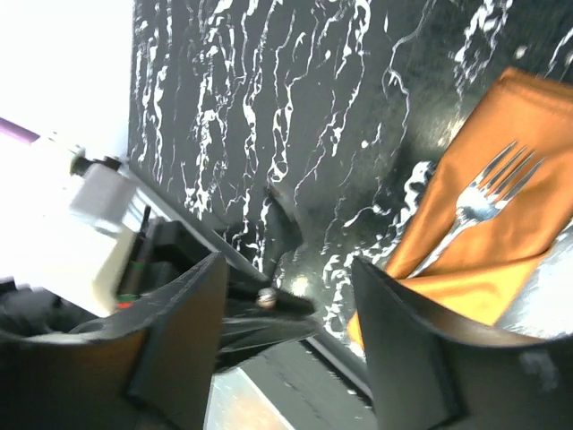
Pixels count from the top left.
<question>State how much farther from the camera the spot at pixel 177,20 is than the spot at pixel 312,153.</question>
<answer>122 millimetres.</answer>
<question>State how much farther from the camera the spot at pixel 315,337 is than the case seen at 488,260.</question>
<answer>150 millimetres.</answer>
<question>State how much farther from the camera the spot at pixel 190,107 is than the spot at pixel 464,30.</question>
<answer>246 millimetres.</answer>
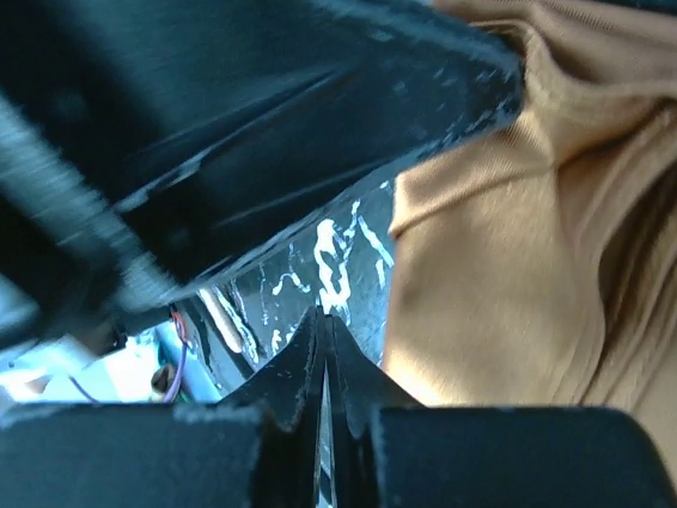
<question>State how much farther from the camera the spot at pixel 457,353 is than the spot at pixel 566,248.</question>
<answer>31 millimetres.</answer>
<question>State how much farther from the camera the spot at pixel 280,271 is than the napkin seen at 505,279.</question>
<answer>137 millimetres.</answer>
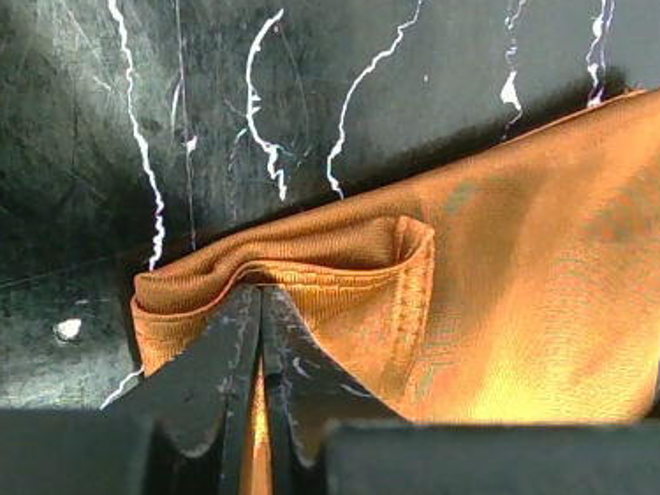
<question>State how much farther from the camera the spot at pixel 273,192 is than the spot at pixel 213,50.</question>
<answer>22 millimetres.</answer>
